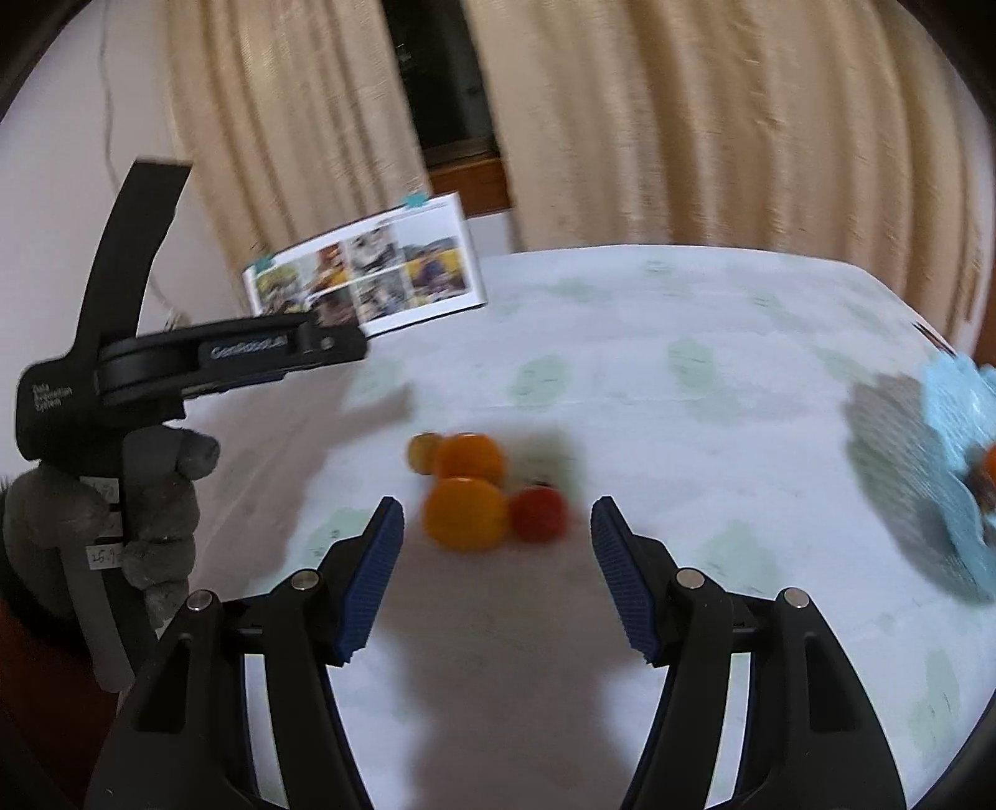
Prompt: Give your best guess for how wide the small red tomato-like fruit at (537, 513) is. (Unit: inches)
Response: 1.1 inches

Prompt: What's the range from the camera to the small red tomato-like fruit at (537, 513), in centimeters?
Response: 17.7 centimeters

